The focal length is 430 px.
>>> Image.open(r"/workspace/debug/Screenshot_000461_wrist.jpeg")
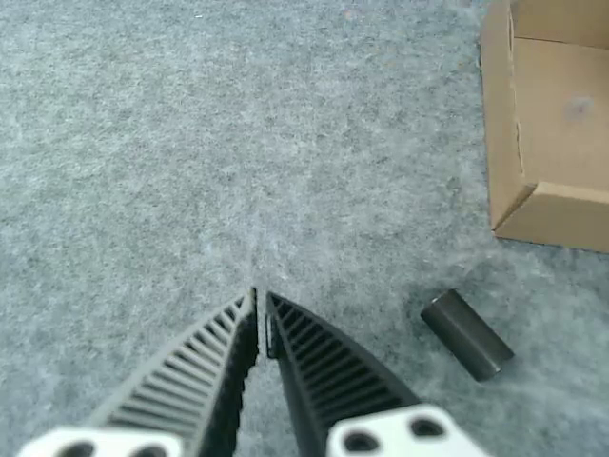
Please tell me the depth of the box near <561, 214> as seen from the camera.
Maybe 19.3 cm.
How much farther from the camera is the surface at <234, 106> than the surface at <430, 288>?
Approximately 5.2 cm.
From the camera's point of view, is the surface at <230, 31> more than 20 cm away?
Yes
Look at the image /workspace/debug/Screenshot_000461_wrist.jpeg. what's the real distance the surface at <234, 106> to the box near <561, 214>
The distance is about 18.7 cm.
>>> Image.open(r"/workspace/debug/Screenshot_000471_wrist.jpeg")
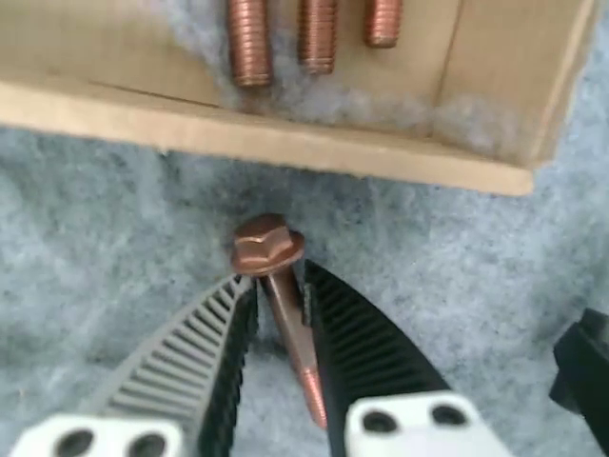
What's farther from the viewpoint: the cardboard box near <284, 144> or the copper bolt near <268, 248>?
Farther: the copper bolt
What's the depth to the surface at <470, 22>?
Approximately 12.1 cm.
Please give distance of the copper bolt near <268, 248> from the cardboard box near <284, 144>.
roughly 3.7 cm
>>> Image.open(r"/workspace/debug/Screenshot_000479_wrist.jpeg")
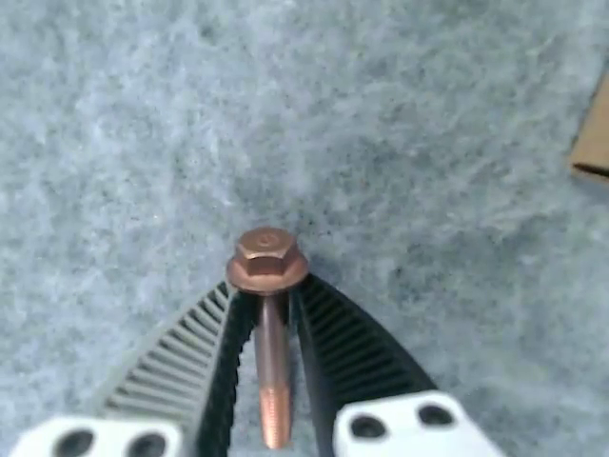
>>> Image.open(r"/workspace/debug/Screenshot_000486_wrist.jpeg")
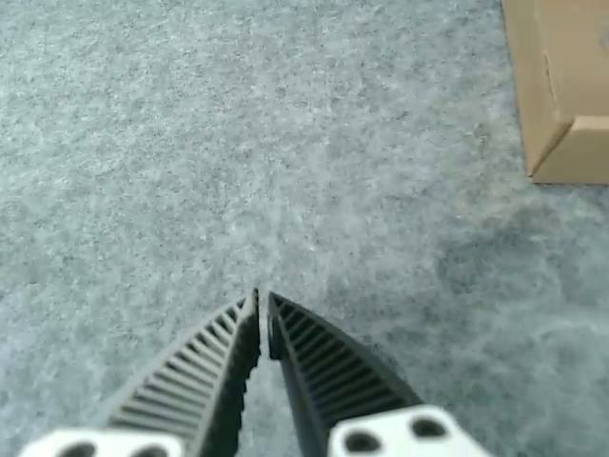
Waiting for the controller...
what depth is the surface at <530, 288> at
It's about 15.3 cm away.
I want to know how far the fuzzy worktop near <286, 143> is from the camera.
17.9 cm.
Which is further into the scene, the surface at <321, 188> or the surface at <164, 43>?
The surface at <164, 43>, I'd say.
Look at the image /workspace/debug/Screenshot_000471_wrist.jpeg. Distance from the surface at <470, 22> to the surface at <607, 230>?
About 8.9 cm.
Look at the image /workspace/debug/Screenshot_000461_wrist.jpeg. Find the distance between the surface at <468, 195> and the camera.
It's about 23.4 cm away.
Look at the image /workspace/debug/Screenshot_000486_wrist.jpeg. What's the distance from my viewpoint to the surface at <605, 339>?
About 14.2 cm.
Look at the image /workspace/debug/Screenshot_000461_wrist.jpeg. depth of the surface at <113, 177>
Its depth is about 24.5 cm.
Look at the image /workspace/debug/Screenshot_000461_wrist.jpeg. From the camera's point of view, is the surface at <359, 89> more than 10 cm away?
Yes
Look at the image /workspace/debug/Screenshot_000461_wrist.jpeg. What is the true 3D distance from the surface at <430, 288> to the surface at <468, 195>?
That's roughly 5.9 cm.
